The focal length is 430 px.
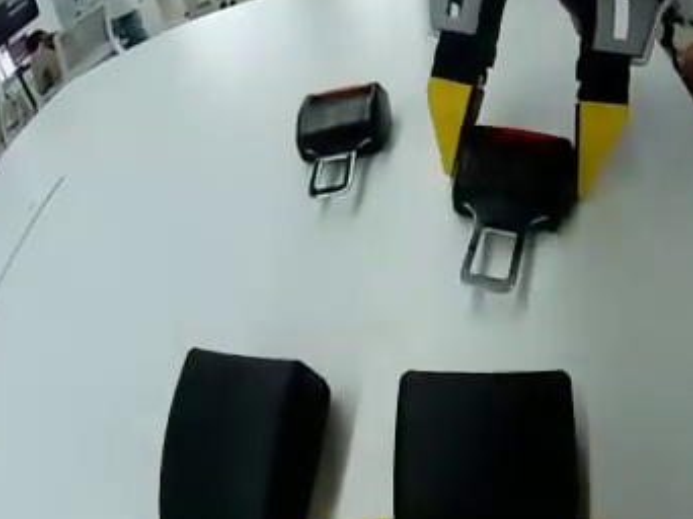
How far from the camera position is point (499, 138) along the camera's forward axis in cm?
18.3

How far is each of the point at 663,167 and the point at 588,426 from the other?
0.15 metres

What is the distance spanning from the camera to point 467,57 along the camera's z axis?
0.17m

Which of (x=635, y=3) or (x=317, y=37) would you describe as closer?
(x=635, y=3)

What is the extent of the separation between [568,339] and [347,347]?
0.08 meters

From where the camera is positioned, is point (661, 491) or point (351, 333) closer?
point (661, 491)

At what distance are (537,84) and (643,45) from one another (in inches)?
4.70

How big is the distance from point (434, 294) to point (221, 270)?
10.7 cm

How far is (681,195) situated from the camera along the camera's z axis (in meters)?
0.17

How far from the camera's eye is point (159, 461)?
0.514 feet

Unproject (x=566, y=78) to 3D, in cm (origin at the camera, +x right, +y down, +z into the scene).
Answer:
(14.0, -13.2, 25.1)

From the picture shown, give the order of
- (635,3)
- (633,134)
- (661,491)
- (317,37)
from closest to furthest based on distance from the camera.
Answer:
(661,491), (635,3), (633,134), (317,37)

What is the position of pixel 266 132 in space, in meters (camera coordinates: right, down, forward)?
(-0.058, -0.085, 0.282)

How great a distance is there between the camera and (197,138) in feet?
1.01

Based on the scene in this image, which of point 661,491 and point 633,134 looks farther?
point 633,134

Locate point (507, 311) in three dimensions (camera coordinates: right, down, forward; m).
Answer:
(0.061, 0.019, 0.154)

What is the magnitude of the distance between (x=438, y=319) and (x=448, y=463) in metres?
0.07

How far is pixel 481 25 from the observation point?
168 millimetres

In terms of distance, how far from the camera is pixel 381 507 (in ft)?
0.40

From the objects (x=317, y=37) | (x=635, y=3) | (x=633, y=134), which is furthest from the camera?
(x=317, y=37)

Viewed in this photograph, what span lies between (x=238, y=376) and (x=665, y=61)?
36.8cm

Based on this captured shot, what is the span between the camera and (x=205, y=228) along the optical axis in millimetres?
235

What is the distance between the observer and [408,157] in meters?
0.23
